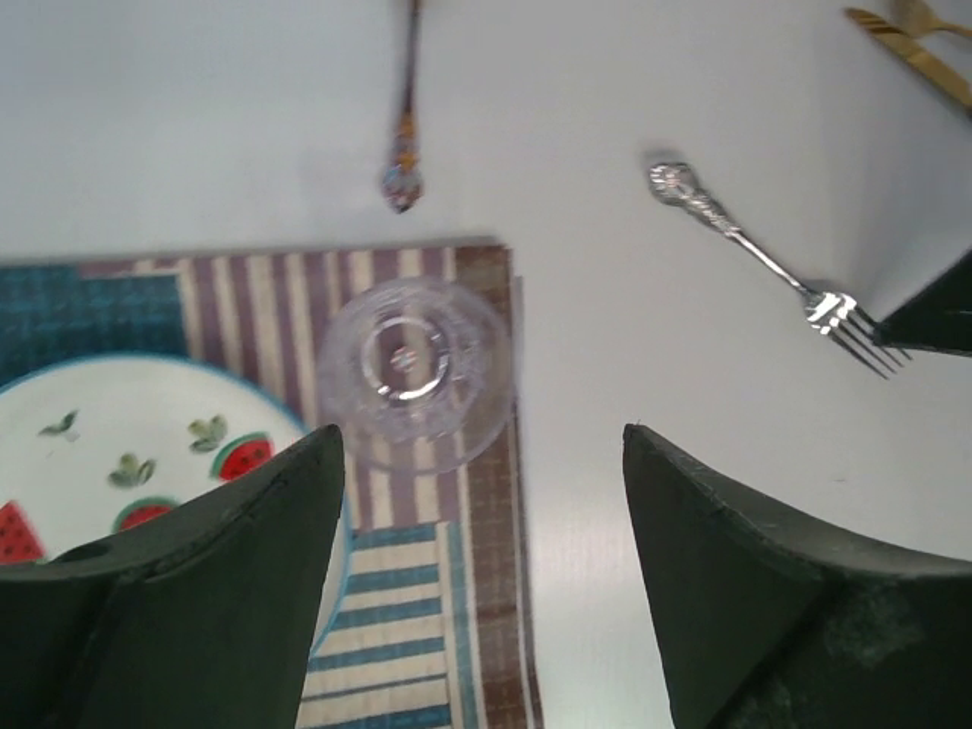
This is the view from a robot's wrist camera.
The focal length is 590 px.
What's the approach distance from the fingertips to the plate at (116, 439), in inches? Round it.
3 in

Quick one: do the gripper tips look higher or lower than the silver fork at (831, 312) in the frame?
Lower

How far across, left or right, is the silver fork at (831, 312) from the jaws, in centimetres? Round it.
Right by 23 cm

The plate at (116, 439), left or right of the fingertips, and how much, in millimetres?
Left by 188 mm

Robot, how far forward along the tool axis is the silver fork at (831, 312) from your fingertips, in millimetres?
194 mm

